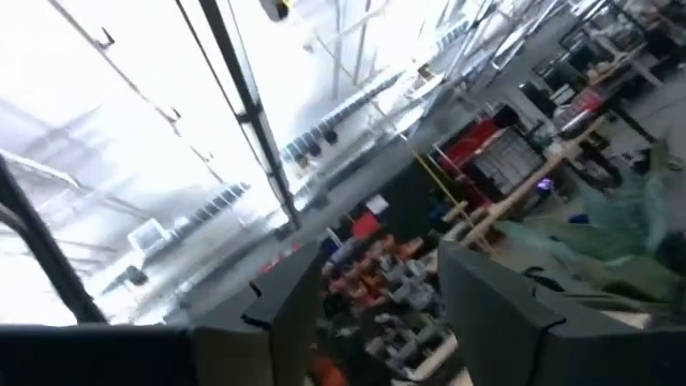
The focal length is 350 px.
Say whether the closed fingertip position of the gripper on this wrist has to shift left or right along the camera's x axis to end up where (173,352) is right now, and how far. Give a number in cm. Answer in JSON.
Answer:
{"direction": "left", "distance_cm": 2.8}

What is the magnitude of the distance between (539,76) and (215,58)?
11.462ft

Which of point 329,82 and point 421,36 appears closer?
point 329,82

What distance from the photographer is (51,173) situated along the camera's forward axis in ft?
8.981

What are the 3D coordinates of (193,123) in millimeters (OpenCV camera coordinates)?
(-1432, -666, 3250)

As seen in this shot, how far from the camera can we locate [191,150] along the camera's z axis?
3516 mm

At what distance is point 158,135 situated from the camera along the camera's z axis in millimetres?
3097

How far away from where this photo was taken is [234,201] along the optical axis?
4.290m

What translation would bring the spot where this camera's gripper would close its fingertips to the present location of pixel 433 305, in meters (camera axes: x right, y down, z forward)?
(0.638, 0.792, 2.421)

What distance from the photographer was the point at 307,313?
0.083m

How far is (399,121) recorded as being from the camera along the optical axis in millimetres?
4302

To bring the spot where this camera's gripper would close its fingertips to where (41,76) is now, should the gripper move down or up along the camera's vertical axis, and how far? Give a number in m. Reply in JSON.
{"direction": "up", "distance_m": 0.763}

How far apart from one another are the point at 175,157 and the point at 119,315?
219.8 cm

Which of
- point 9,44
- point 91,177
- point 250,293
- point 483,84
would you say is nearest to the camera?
point 250,293

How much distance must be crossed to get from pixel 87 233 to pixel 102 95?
1.795 meters

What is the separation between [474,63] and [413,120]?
1.021m

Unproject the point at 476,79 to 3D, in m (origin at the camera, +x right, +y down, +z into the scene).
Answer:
(1.617, -1.412, 4.241)

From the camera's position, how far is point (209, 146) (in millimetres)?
3666

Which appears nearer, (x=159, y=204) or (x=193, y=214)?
(x=159, y=204)

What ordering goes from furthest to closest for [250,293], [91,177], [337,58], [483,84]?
[483,84], [337,58], [91,177], [250,293]

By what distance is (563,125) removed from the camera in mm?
2991

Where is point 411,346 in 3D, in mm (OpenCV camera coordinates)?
(461, 1067, 2412)

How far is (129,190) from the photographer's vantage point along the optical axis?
11.342ft

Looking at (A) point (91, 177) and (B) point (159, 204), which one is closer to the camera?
(A) point (91, 177)

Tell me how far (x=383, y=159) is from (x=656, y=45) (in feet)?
9.757

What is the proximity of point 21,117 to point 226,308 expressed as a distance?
3.150m

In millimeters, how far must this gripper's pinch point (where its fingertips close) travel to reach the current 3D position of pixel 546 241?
334
